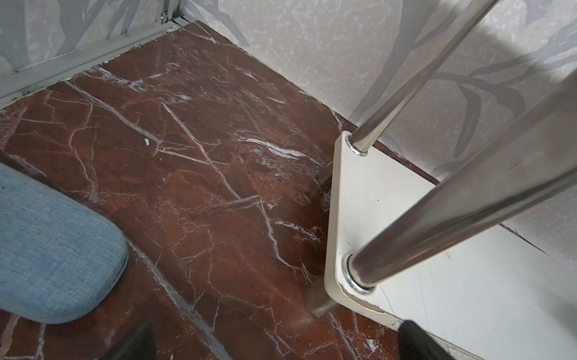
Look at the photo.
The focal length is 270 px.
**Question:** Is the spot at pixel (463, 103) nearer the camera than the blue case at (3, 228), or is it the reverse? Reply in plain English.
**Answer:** Of the spot at pixel (463, 103) and the blue case at (3, 228), the one in front from the camera's view is the blue case at (3, 228).

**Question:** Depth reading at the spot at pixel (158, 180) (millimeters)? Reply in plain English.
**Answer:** The z-distance from the camera to the spot at pixel (158, 180) is 243 mm.

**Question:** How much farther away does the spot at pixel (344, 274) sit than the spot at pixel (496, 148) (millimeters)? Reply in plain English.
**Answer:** Compared with the spot at pixel (496, 148), the spot at pixel (344, 274) is farther from the lens by 67 mm.

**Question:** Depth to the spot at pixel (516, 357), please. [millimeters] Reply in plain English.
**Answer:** From the viewpoint of this photo, the spot at pixel (516, 357) is 231 mm away.

